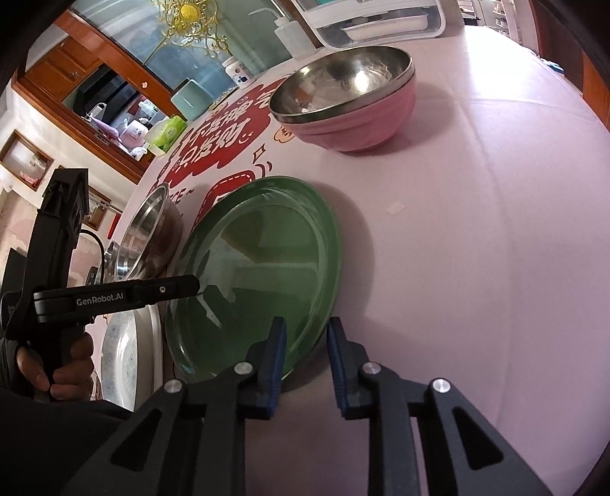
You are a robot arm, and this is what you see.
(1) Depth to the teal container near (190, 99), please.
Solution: Looks like 20.9 in.
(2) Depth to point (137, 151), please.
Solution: Looks like 44.5 in.
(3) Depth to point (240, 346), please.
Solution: Looks like 5.8 in.
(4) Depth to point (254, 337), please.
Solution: Looks like 5.8 in.
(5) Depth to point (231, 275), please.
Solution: Looks like 7.2 in.
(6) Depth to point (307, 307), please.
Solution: Looks like 5.4 in.
